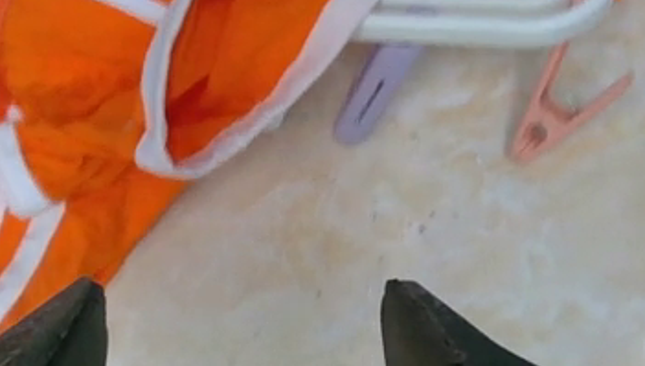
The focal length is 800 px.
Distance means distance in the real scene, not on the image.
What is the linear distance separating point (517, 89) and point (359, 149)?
75mm

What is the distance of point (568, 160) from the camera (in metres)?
0.350

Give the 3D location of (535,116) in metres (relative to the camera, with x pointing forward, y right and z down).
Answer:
(0.333, 0.087, -0.027)

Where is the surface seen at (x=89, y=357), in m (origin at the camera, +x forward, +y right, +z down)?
(0.132, -0.039, 0.029)

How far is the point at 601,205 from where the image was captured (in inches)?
13.49

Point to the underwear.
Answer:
(135, 68)

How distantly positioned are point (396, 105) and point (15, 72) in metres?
0.179

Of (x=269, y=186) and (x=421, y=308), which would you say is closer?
(x=421, y=308)

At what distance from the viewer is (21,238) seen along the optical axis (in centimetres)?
38.7

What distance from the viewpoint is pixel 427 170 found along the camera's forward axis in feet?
1.185

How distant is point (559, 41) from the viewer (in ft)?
1.012

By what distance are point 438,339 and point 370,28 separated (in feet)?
0.736

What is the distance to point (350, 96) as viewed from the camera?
0.369 metres

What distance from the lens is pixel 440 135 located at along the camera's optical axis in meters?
0.364

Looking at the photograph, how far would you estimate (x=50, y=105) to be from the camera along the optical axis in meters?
0.358

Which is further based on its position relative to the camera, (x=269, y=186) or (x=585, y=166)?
(x=269, y=186)

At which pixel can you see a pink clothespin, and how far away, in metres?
(565, 114), 0.336 metres

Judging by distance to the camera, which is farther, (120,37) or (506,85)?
(506,85)

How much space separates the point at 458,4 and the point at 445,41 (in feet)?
0.049
